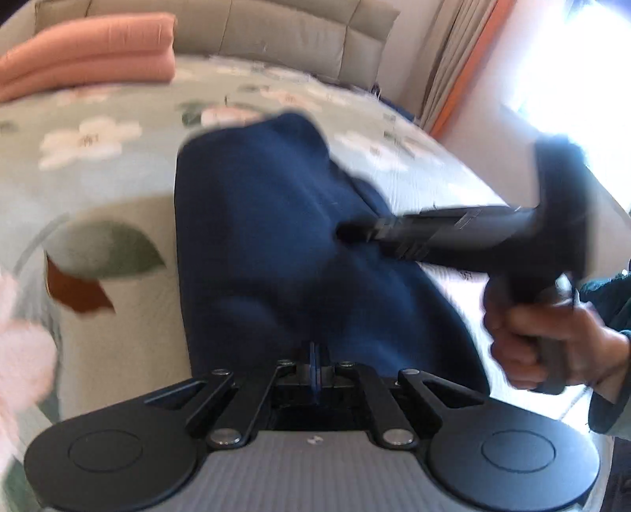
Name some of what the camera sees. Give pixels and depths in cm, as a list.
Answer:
- headboard [275,35]: 105.0 cm
- flowered bedspread [98,157]: 31.7 cm

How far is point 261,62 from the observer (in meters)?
1.125

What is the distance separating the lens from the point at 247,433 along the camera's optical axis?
60 millimetres

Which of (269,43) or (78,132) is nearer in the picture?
(78,132)

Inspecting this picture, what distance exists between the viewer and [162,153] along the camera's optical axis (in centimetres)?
36.7

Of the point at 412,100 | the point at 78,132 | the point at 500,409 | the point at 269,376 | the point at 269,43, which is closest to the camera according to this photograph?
the point at 500,409

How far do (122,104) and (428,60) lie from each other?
192.9 cm

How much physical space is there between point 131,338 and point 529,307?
0.261m

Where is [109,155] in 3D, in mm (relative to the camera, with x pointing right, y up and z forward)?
(-287, 171, 326)

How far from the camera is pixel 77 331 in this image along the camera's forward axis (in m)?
0.167

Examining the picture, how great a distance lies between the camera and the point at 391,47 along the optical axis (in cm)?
148.1

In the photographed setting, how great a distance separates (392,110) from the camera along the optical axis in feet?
4.305

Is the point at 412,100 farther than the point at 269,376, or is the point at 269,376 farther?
the point at 412,100

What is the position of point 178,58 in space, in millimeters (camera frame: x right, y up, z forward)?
(-555, 911, 903)

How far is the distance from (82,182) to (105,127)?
199mm

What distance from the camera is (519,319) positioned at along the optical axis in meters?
0.136

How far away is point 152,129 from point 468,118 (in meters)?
1.862

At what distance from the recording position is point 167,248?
25.3 cm
